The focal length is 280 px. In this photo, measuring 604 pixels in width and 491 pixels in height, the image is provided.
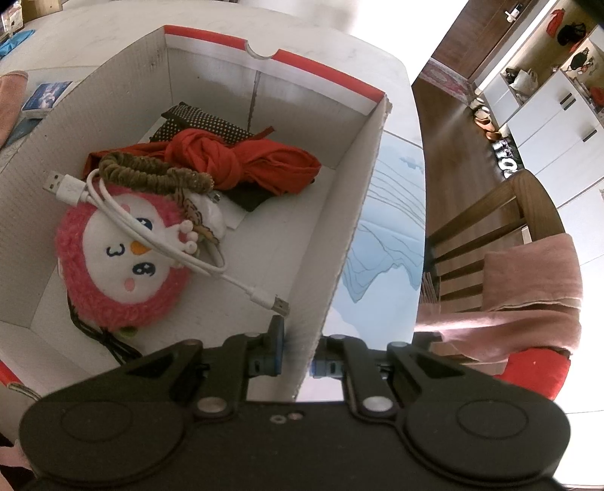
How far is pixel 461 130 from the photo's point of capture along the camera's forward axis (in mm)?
1706

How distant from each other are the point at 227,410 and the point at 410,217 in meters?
0.278

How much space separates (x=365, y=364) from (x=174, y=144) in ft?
0.631

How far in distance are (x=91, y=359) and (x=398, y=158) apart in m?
0.376

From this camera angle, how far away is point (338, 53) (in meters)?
0.376

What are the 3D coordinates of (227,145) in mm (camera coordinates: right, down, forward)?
(-55, -93, 212)

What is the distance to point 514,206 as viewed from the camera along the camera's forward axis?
448 mm

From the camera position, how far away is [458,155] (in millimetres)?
1562

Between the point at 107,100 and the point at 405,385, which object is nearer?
the point at 405,385

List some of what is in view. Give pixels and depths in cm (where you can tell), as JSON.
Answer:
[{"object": "white table", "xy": [94, 30]}, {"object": "knotted red cloth", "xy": [241, 162], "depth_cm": 20.1}, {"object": "white USB cable", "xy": [150, 234]}, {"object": "pink plush toy", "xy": [125, 264], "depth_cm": 13.6}]

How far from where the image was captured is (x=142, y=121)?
22.2 cm

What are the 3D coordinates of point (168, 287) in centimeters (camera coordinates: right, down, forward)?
(-7.7, 1.7, 15.9)

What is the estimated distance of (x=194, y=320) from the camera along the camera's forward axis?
19.8cm

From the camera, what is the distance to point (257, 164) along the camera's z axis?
20.9cm

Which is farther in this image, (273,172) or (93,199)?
(273,172)

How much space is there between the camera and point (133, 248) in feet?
0.455

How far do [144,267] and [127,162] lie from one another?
0.222ft

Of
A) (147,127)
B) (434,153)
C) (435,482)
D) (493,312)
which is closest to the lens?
(435,482)
